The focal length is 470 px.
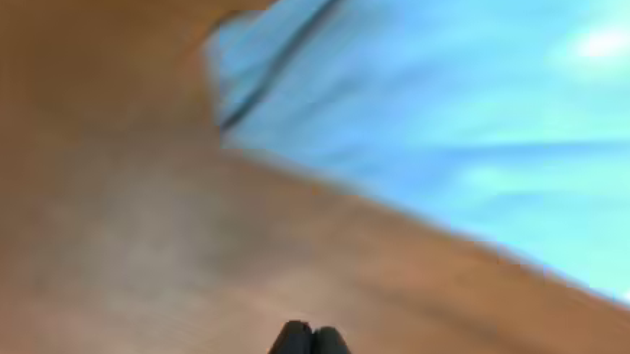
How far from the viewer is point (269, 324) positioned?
0.179 meters

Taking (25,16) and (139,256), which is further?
(139,256)

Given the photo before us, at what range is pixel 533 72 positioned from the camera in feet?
0.480

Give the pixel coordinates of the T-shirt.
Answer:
[544, 106]

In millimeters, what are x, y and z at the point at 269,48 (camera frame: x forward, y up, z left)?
(140, 38, 14)

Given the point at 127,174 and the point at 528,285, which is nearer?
the point at 127,174

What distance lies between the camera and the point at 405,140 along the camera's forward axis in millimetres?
153

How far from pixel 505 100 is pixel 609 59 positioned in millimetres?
34

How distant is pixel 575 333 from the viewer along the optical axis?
18.8 centimetres

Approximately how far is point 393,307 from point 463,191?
5.2 cm

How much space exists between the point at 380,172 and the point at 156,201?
76 mm

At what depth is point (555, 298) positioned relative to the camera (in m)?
0.180

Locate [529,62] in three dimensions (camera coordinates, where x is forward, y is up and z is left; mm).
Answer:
(145, 35, -67)

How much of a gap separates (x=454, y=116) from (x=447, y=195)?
28mm

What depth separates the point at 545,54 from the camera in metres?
0.144

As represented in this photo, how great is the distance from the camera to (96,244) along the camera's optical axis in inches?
6.41

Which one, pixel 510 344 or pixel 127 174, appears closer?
pixel 127 174

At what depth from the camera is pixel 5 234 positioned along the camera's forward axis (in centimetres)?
15.9
